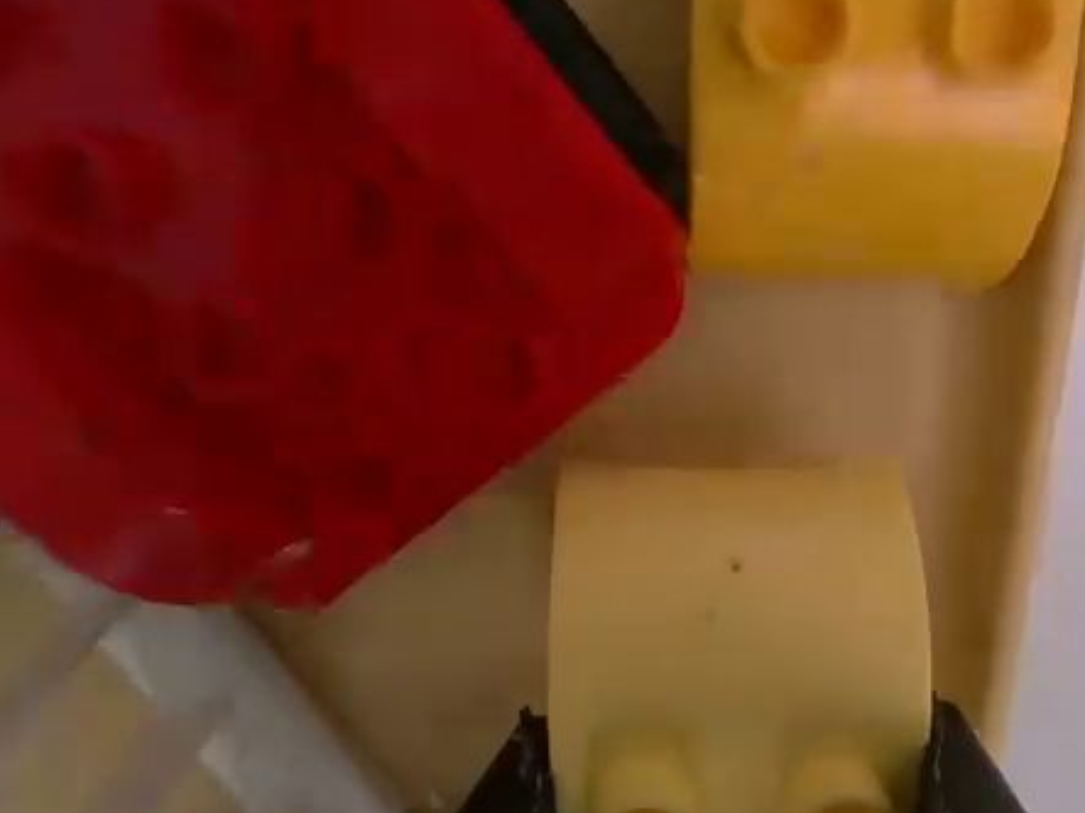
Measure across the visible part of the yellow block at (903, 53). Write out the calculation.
Real size ~ 3.1 cm
Edge pixels: (695, 47), (1077, 58)
Apparent size = sqrt((1077 - 695)**2 + (58 - 47)**2) = 382 px
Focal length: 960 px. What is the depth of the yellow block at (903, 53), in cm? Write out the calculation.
Distance from the camera = focal length * real size / apparent size = 960 * 3.1 / 382 = 7.8 cm
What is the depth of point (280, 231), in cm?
7.4
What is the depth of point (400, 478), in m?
0.084
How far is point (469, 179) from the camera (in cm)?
7.2
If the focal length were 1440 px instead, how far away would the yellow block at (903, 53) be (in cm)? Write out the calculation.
Distance from the camera = focal length * real size / apparent size = 1440 * 3.1 / 382 = 11.7 cm
